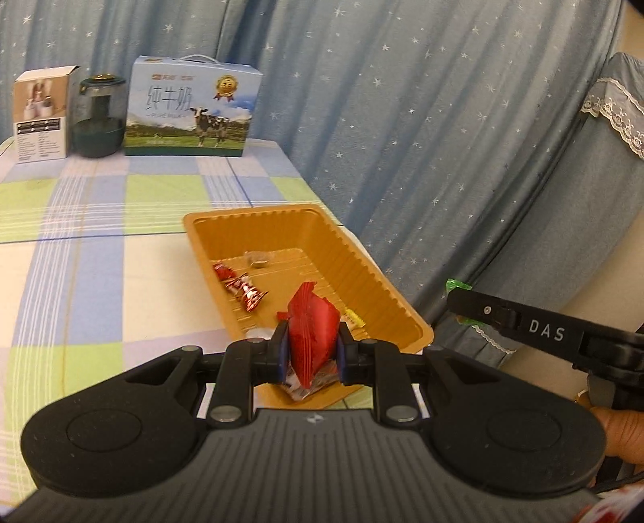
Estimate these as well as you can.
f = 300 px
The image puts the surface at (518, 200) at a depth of 103.1cm.
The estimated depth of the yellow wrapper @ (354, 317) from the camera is 38.9cm.
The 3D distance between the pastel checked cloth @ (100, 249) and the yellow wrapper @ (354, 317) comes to 36.0cm.
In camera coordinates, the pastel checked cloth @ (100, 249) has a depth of 33.6cm.
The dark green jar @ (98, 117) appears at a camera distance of 44.5cm.
